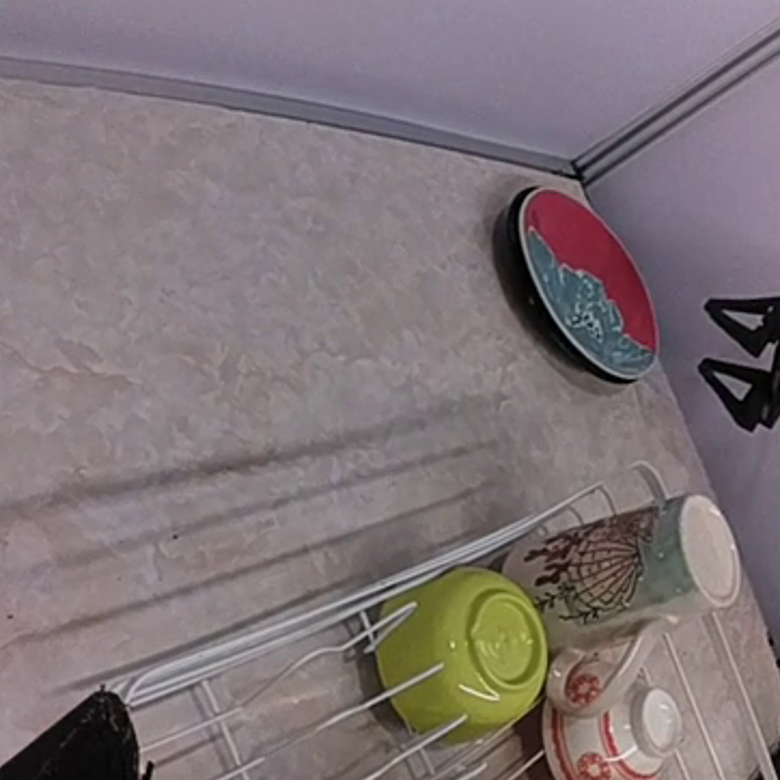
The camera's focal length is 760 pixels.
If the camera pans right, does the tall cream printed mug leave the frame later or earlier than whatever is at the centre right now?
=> later
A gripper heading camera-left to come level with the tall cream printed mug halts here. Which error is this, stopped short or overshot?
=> overshot
